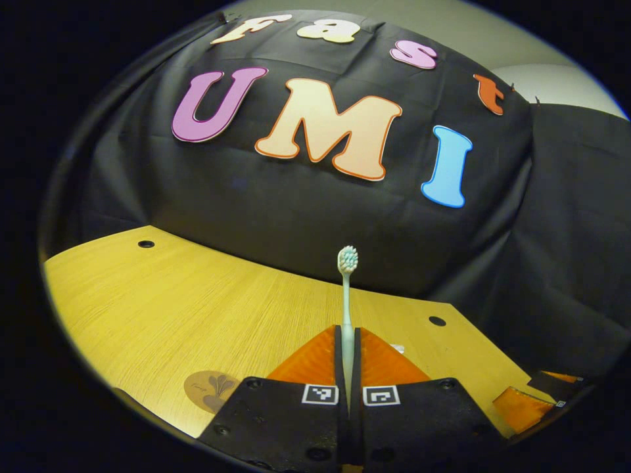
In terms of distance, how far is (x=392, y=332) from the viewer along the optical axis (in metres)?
0.37

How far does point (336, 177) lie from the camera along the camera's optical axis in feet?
1.67

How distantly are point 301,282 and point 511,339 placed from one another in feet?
2.55

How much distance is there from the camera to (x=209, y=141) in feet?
1.61

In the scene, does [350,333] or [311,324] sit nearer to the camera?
[350,333]

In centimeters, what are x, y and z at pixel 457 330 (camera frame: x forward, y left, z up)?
(38.9, -34.4, -27.0)

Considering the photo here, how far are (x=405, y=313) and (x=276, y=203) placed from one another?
45.4 centimetres

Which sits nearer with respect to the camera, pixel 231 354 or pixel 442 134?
pixel 231 354

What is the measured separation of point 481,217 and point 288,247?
608 millimetres

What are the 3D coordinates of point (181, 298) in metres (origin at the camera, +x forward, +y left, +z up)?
(0.318, 0.254, -0.124)

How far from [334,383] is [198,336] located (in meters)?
0.27

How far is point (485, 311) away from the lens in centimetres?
57.2

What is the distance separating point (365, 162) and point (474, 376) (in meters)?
0.60

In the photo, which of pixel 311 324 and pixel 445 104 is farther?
pixel 445 104

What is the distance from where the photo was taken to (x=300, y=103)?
465 mm

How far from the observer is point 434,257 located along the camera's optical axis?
556mm

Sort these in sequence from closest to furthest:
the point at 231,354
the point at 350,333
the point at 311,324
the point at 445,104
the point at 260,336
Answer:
1. the point at 350,333
2. the point at 231,354
3. the point at 260,336
4. the point at 311,324
5. the point at 445,104

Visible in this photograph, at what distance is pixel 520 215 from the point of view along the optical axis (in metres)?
0.49

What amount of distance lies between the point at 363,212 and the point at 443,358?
43.2 centimetres

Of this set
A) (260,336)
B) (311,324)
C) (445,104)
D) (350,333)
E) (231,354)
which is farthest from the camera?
(445,104)

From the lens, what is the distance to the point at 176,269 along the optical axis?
15.98 inches

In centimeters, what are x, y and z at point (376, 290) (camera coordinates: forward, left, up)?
(58.8, -17.9, -18.2)

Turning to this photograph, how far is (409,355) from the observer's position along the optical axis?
294 mm
